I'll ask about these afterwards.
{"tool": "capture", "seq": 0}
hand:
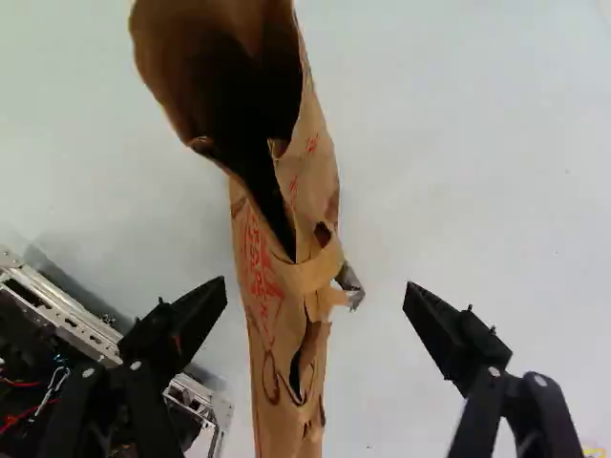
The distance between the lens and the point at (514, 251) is 52 centimeters.
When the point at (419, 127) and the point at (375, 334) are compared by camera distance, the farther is the point at (375, 334).
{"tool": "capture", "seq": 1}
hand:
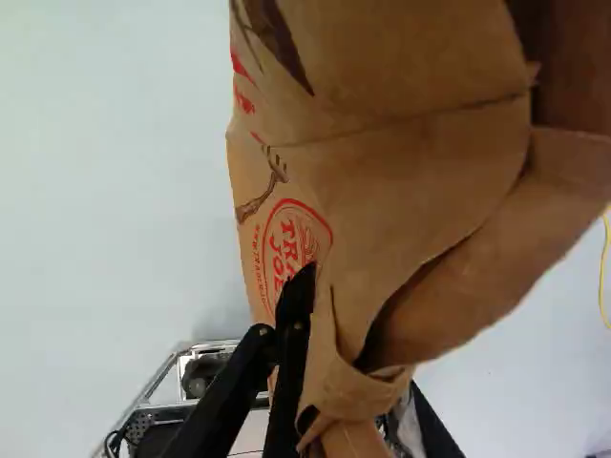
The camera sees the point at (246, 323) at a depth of 79 centimeters.
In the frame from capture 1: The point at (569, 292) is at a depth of 96 centimeters.
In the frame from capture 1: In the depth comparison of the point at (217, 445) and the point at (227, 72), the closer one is the point at (217, 445).
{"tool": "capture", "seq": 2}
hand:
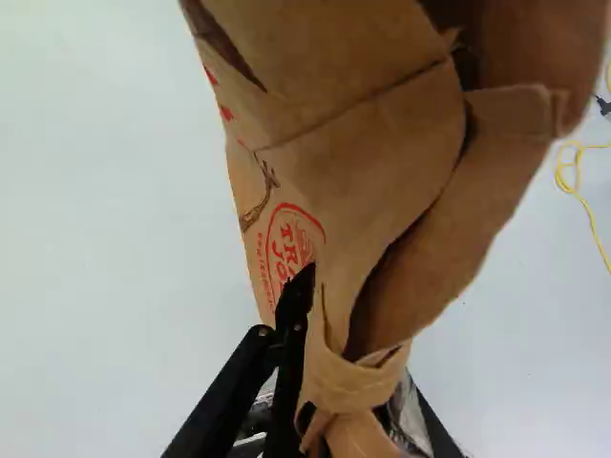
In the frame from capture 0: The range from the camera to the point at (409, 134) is 43 centimeters.
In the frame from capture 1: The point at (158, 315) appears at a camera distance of 75 centimeters.
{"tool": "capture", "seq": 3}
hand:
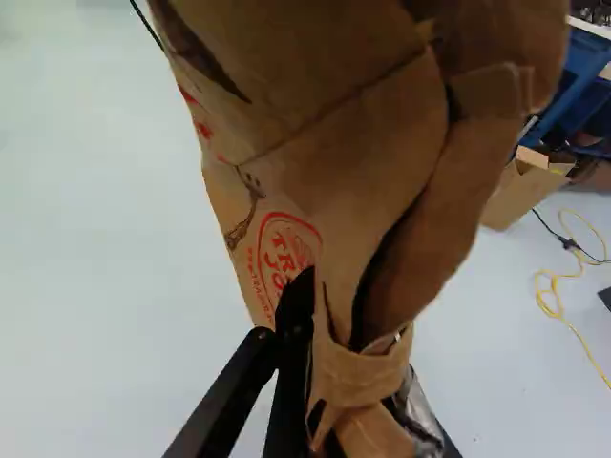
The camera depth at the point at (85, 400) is 73 centimeters.
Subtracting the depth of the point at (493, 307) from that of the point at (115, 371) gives -31 centimeters.
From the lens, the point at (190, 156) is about 155 centimeters away.
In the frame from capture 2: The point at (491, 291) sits 94 centimeters from the camera.
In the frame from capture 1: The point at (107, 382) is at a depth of 74 centimeters.
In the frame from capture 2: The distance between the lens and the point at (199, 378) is 82 centimeters.
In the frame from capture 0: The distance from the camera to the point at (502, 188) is 47 centimeters.
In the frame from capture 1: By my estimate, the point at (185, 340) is 77 centimeters from the camera.
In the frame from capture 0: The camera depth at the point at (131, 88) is 37 centimeters.
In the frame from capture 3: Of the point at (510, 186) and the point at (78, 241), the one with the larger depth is the point at (510, 186).
